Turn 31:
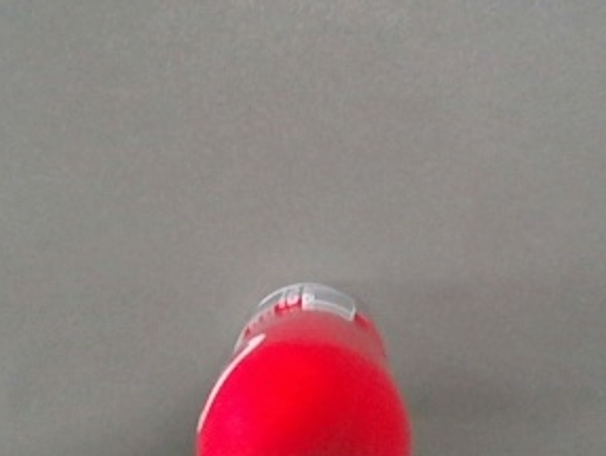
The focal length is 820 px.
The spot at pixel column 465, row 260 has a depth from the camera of 11.8 inches.
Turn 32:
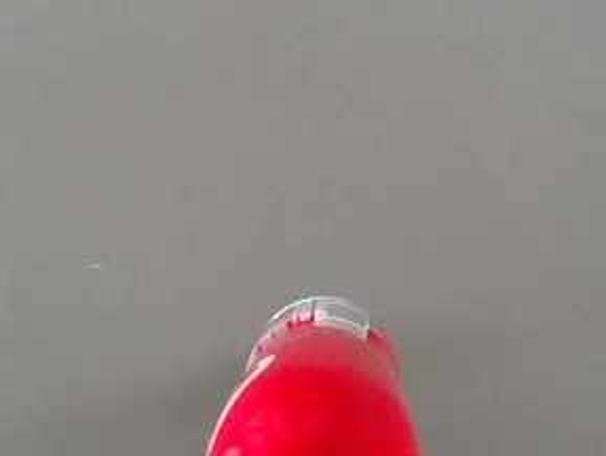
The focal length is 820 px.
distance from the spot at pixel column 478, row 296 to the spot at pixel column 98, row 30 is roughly 12.6 inches
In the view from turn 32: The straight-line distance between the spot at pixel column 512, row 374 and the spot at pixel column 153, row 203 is 11.2 inches.
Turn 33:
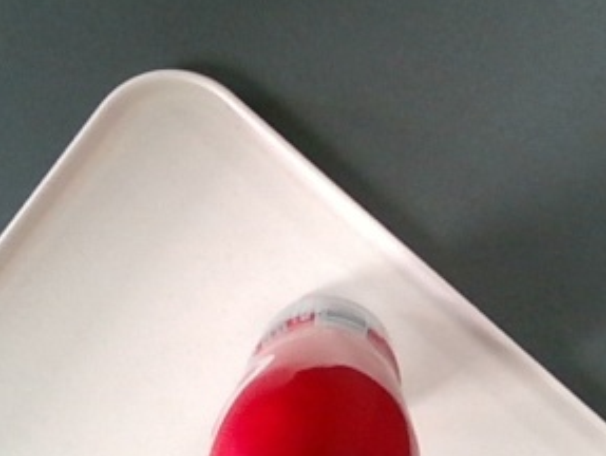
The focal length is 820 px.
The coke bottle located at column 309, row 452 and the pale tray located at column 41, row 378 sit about 8.2 inches from each other.
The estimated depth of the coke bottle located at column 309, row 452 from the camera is 5.9 inches.
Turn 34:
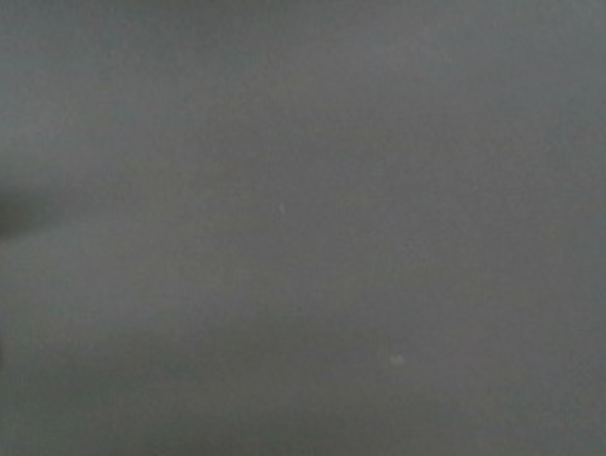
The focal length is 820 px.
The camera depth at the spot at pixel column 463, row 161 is 20.3 inches.
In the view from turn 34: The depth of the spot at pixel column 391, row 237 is 20.7 inches.
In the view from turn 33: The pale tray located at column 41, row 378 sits 12.9 inches from the camera.
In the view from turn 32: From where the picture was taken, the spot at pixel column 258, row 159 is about 22.3 inches away.
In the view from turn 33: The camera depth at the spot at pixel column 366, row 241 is 11.8 inches.
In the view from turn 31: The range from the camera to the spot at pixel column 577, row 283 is 11.8 inches.
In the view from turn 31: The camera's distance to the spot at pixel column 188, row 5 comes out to 11.6 inches.
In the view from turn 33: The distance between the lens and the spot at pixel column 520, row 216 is 11.4 inches.
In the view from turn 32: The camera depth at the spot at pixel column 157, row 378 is 23.6 inches.
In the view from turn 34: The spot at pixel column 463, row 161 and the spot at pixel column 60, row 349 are 11.6 inches apart.
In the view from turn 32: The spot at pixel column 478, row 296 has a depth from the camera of 22.7 inches.
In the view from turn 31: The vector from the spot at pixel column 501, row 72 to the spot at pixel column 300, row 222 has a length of 3.6 inches.
